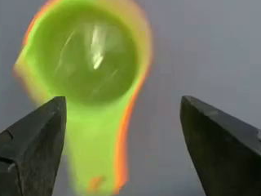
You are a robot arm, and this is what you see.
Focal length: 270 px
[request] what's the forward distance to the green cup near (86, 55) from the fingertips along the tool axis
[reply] 3.3 in.
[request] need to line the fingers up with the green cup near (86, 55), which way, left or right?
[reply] Left.
